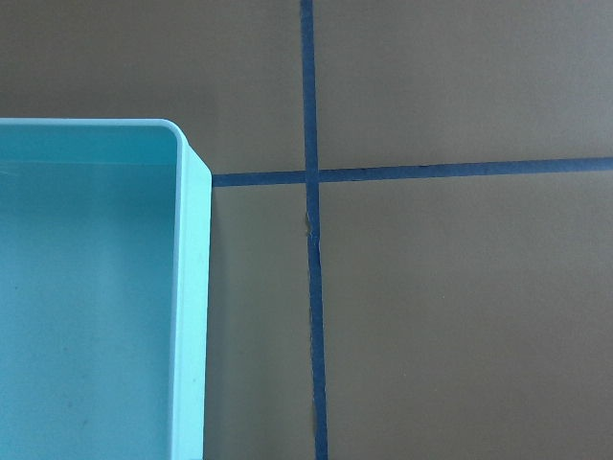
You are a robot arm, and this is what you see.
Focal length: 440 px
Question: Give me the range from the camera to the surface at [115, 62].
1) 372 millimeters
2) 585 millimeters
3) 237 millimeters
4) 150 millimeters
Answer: 1

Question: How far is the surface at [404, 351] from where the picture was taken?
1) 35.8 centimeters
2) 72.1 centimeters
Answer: 1

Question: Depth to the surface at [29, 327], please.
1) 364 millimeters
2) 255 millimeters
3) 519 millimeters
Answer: 1

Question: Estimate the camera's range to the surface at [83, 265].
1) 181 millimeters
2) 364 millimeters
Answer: 2

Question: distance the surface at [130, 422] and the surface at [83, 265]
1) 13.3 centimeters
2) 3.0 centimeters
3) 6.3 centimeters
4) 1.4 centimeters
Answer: 1

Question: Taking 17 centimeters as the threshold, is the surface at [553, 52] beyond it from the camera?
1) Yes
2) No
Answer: 1

